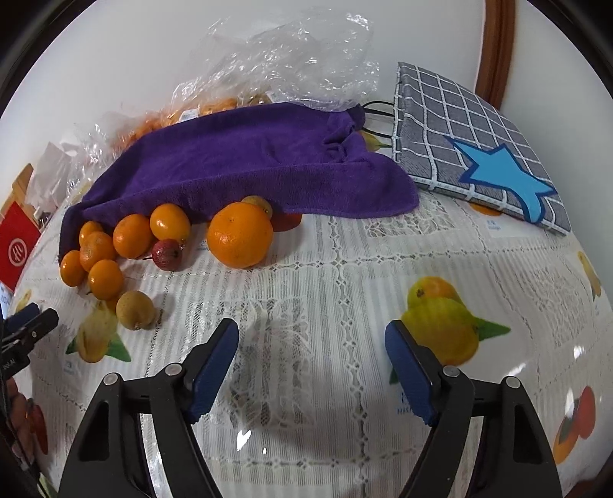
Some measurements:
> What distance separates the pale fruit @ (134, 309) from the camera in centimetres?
11.6
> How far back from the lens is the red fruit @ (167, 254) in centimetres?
14.4
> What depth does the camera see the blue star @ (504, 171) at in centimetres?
19.0
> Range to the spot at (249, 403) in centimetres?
9.9
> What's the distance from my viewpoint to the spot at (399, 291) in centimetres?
13.8
